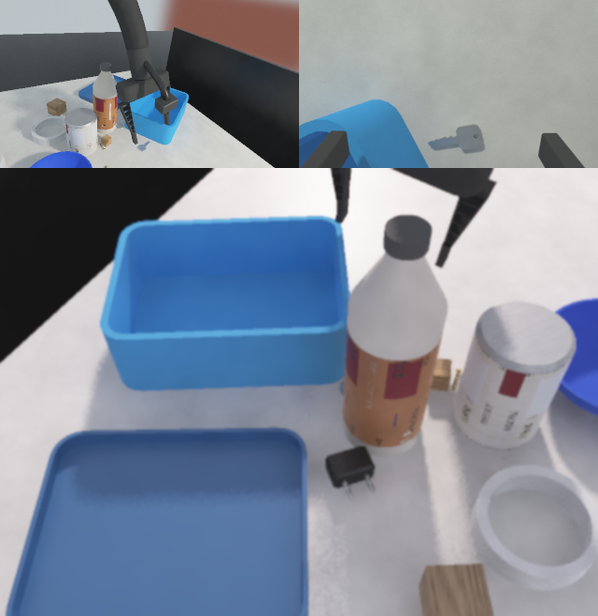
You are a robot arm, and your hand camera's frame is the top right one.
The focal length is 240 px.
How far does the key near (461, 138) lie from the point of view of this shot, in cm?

The key near (461, 138) sits about 19.0 centimetres away.

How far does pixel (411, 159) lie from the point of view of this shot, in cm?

Pixel (411, 159) sits about 17.8 centimetres away.

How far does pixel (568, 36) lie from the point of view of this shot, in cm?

Pixel (568, 36) sits about 17.5 centimetres away.

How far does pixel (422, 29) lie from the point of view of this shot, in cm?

Pixel (422, 29) sits about 19.0 centimetres away.

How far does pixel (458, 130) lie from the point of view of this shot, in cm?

Pixel (458, 130) sits about 19.0 centimetres away.

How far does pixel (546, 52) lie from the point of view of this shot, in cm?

Pixel (546, 52) sits about 17.9 centimetres away.

